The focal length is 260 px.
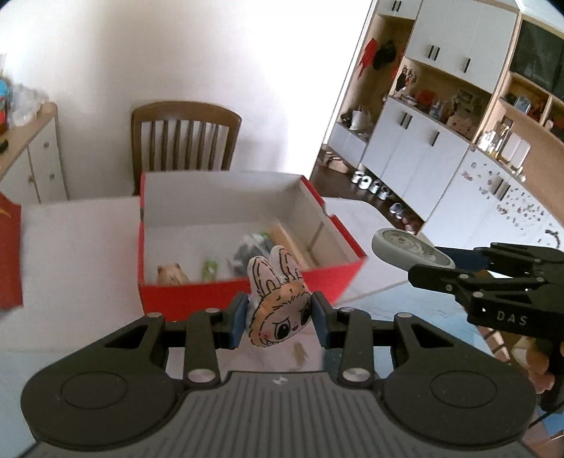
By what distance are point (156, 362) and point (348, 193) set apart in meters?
2.524

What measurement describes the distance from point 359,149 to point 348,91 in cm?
75.6

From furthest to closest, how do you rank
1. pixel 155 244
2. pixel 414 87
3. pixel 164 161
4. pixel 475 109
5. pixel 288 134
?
pixel 414 87 > pixel 475 109 > pixel 288 134 > pixel 164 161 > pixel 155 244

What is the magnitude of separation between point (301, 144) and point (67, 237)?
1.164m

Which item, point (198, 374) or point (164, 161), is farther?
point (164, 161)

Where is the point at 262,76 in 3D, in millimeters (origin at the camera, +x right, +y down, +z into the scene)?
(-71, -666, 967)

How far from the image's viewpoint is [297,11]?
0.794m

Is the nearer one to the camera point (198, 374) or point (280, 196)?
point (198, 374)

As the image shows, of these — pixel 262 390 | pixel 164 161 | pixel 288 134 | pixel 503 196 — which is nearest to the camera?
pixel 262 390

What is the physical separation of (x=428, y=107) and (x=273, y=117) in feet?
6.275

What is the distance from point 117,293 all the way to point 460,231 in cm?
217.8

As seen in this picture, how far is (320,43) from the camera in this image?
0.934 meters

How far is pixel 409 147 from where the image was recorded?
2067mm

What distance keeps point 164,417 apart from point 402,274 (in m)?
0.544

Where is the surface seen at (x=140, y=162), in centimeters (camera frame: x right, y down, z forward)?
(-57.6, -30.2, 96.8)

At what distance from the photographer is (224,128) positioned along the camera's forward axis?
1.018m

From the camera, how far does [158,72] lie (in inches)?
31.01

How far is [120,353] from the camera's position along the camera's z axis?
0.204 ft

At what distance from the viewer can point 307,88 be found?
3.545 feet

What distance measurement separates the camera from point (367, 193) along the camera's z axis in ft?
8.364

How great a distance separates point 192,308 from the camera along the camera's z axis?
265 mm

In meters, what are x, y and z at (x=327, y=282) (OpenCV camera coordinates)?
(0.063, 0.061, 0.332)
